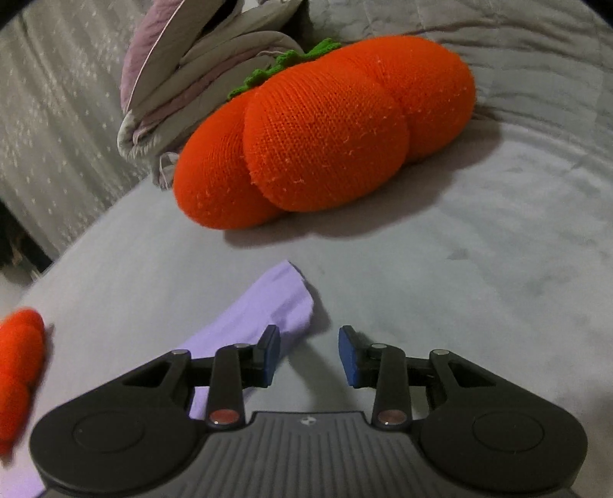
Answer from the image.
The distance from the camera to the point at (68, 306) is eighteen inches.
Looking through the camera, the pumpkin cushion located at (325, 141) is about seven inches away.
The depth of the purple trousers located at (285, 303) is eight inches.
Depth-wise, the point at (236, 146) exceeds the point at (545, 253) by three inches.
